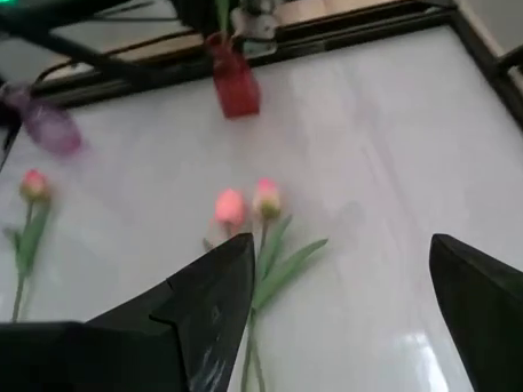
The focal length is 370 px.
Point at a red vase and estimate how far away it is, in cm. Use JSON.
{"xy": [237, 85], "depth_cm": 51.4}
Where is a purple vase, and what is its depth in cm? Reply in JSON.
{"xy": [48, 124], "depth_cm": 51.1}
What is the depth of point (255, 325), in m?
0.364
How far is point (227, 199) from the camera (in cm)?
42.7
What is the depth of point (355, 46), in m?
0.610
